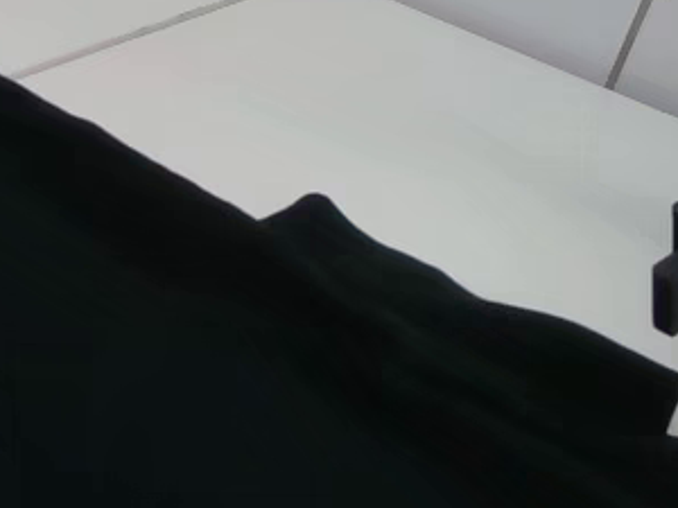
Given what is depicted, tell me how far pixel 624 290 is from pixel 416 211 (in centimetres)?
9.3

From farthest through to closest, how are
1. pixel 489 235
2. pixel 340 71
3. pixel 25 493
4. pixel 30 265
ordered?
pixel 340 71
pixel 489 235
pixel 30 265
pixel 25 493

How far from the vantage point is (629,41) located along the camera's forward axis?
0.841 metres

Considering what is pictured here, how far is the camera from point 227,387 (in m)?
0.440

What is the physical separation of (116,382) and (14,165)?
0.130m

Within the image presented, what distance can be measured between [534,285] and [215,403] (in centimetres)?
19.3

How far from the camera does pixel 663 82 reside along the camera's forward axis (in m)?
0.842

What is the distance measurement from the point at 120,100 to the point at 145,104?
0.038ft

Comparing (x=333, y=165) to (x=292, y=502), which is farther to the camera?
(x=333, y=165)

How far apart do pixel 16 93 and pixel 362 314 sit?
0.594 ft

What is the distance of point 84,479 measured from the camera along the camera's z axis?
38.0 centimetres

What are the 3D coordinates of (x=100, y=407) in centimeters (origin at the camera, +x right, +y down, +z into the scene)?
(-7.1, 4.6, 40.9)

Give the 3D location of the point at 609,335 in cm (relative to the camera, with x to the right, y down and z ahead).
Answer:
(10.6, 3.2, 56.1)

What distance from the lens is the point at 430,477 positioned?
0.433m

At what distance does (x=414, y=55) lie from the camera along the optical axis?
794mm

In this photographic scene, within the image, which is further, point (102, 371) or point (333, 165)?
point (333, 165)

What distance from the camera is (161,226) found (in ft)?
1.648

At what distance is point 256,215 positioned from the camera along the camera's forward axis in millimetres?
554

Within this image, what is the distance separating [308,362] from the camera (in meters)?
0.466

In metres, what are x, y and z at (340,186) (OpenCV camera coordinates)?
(0.001, -0.030, 0.602)

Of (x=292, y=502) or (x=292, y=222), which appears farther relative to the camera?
(x=292, y=222)

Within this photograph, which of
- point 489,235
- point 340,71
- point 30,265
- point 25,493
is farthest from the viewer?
point 340,71

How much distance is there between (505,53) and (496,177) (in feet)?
0.673
